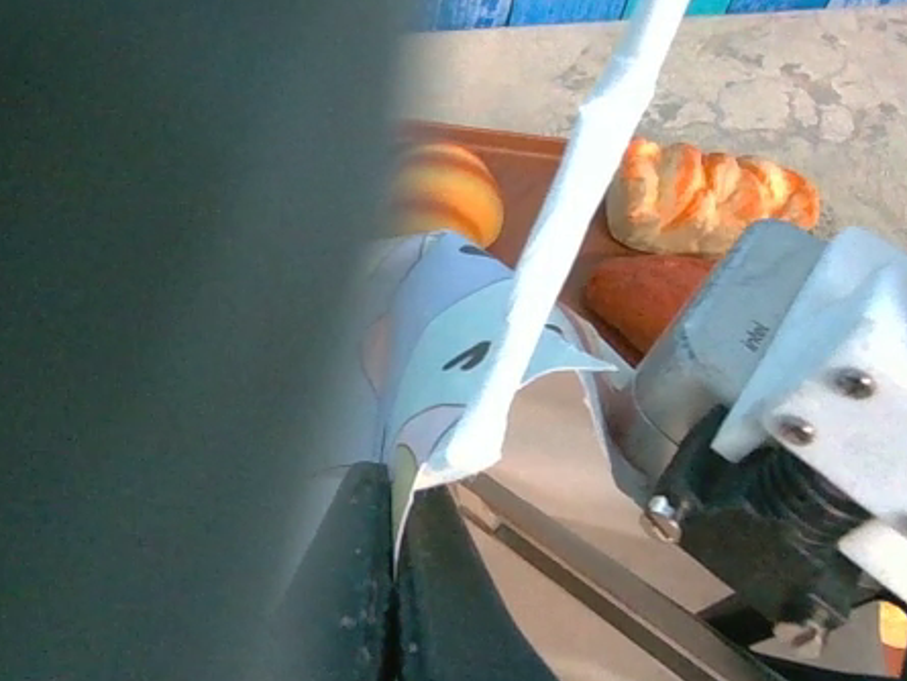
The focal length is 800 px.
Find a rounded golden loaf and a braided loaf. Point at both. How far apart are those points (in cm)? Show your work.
Rounded golden loaf: at (449, 188), depth ≈ 40.4 cm
Braided loaf: at (706, 188), depth ≈ 42.9 cm
Difference across the image ≈ 14.1 cm
Depth difference = 42.9 - 40.4 = 2.5 cm
Straight-line distance = √(difference across the image² + depth difference²) = √(14.1² + 2.5²) = 14.3 cm
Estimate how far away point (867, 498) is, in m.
0.100
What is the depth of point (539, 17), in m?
0.604
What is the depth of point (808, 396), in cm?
10.0
